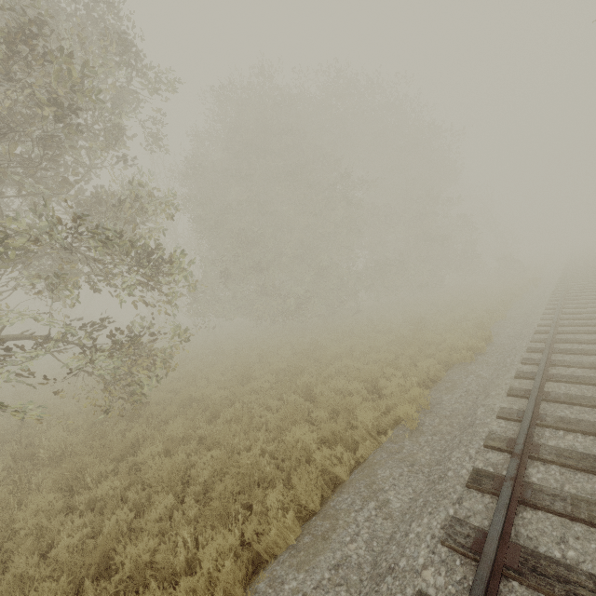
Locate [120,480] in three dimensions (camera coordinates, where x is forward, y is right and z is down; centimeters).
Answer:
(580, -345, 356)

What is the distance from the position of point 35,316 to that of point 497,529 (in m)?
8.10

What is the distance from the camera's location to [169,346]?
9133mm

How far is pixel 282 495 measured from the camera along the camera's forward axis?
197 inches

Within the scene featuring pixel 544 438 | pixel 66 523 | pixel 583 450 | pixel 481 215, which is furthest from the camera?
pixel 481 215

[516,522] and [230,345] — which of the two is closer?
[516,522]

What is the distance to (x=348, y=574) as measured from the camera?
10.5ft

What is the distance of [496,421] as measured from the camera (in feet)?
17.3

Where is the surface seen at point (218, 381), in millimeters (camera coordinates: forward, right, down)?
(11555, -3087, 3232)

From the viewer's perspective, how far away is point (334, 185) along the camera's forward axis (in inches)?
709

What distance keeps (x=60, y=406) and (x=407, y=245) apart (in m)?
23.3

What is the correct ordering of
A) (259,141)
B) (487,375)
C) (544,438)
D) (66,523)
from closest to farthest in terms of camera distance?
(544,438), (66,523), (487,375), (259,141)

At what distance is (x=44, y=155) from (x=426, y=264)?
2273 centimetres

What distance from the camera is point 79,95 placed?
4.89 m

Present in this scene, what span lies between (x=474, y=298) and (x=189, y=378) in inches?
711

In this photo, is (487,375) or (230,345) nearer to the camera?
(487,375)

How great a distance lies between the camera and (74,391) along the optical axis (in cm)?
1342

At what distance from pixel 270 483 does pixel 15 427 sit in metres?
9.39

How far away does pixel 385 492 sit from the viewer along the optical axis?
4266mm

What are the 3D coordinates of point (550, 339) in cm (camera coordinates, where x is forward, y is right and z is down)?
(820, 696, 114)

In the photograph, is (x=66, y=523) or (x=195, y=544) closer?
(x=195, y=544)

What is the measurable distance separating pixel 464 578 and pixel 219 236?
17.5 m

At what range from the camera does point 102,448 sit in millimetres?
7566
